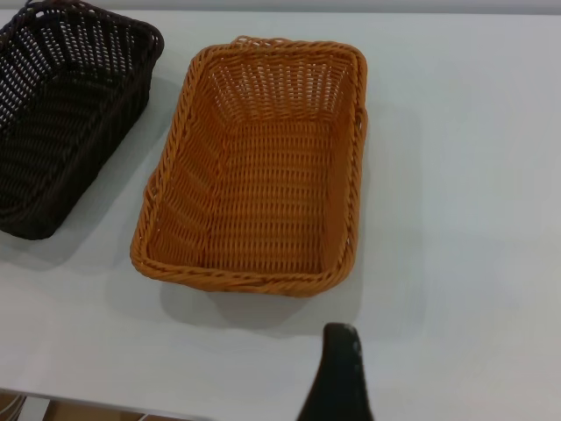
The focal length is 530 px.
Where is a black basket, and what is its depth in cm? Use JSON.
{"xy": [61, 114], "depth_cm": 65.1}
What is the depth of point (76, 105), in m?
0.656
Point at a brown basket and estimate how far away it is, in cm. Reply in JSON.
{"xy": [259, 175], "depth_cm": 57.1}
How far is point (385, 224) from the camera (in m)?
0.537
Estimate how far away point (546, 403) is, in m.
0.434
